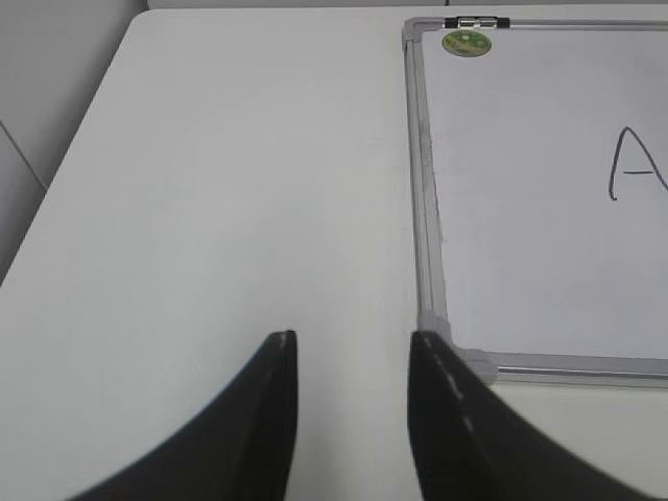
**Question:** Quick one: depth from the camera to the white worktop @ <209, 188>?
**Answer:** about 467 mm

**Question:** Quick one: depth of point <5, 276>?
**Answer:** about 448 mm

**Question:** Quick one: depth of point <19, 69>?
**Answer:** about 459 mm

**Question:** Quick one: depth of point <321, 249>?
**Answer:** about 420 mm

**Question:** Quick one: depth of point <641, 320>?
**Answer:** about 369 mm

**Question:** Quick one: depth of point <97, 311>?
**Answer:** about 390 mm

